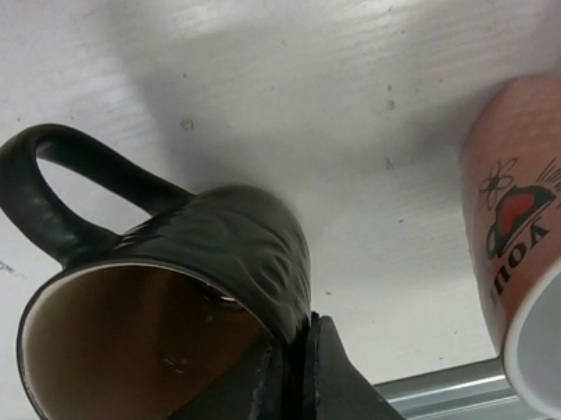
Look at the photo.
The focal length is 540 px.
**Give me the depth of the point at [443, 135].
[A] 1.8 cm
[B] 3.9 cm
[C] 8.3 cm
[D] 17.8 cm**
D

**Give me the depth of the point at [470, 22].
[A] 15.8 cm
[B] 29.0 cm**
A

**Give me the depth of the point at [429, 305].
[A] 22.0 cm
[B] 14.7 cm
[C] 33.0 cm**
A

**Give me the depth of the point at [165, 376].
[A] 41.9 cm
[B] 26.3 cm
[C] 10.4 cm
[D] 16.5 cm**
D

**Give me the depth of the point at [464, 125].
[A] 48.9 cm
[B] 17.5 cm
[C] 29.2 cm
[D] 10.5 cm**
B

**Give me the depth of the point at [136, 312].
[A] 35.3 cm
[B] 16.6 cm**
B

